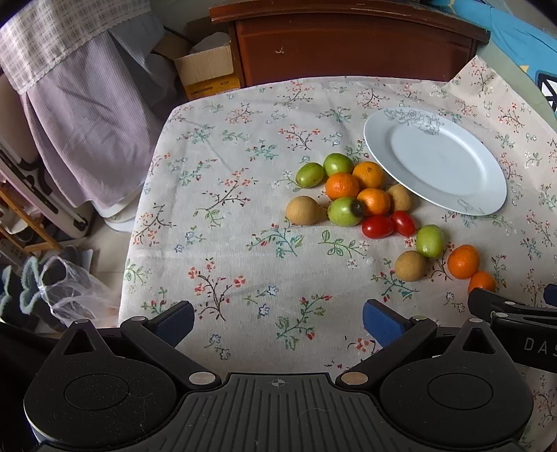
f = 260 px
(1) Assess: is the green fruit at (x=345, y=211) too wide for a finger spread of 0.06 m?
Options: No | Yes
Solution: No
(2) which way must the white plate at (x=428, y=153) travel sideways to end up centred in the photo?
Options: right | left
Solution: left
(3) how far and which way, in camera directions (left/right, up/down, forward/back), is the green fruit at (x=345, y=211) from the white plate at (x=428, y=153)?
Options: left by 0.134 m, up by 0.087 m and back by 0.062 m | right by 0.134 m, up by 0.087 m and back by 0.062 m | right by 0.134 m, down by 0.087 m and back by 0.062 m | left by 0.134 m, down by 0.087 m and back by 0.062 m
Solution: left by 0.134 m, down by 0.087 m and back by 0.062 m
